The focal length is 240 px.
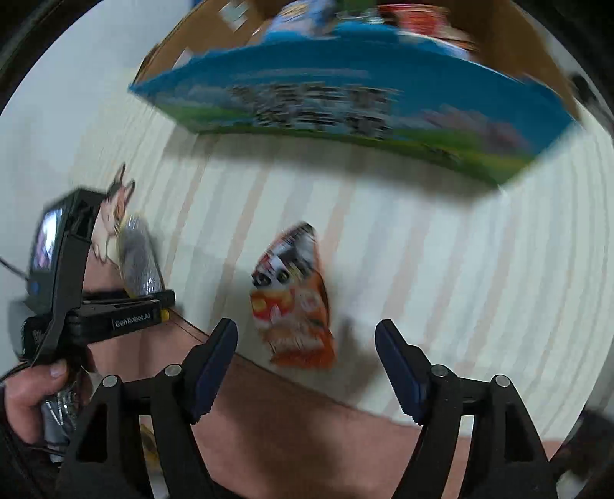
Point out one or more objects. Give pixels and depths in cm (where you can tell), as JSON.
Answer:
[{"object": "orange panda snack bag", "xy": [295, 299]}, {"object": "sponge", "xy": [136, 261], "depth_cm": 17.3}]

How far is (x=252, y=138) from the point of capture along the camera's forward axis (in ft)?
0.57

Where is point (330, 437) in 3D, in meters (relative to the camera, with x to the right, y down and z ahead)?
(0.020, 0.135, 0.143)

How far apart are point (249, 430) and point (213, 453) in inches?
2.89

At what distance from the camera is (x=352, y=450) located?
138 mm

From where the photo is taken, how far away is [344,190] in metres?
0.15

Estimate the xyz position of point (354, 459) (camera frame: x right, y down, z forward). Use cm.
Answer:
(3.9, 15.8, 13.6)

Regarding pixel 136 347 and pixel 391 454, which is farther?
pixel 136 347

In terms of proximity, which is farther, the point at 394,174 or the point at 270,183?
the point at 270,183

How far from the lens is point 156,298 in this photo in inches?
6.23

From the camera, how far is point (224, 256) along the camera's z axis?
6.78 inches

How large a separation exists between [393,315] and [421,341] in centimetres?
2.6

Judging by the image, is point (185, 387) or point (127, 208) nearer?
point (185, 387)

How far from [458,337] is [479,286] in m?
0.04

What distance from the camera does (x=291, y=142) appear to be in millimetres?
164

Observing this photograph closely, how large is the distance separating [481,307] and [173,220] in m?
0.25

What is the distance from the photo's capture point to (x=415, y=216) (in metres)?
0.14

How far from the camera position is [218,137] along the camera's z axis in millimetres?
183
